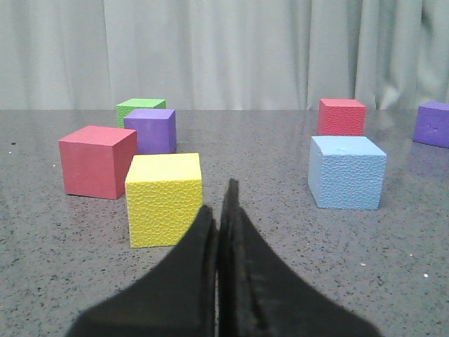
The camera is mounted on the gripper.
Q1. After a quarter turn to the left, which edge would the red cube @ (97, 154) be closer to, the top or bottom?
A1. bottom

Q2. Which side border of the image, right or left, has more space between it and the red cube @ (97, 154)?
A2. right

